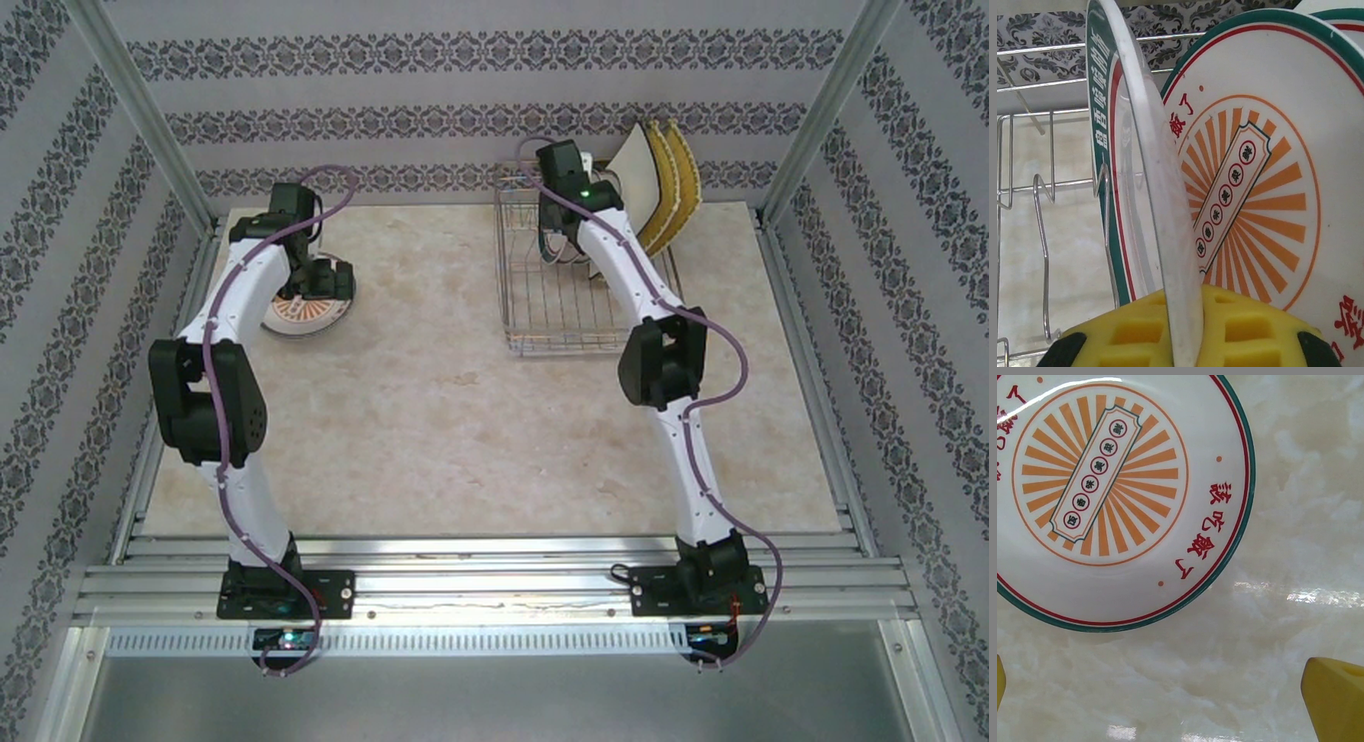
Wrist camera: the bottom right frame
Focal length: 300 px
**How far to the left or right of where the gripper is pointing is the flat plate seen at (1102,497)?**
left 3.6 cm

**The flat plate seen at (1102,497) — depth?**
21.3 cm

**To point my fingers straight at the flat plate seen at (1102,497), up or down in my image?**
up

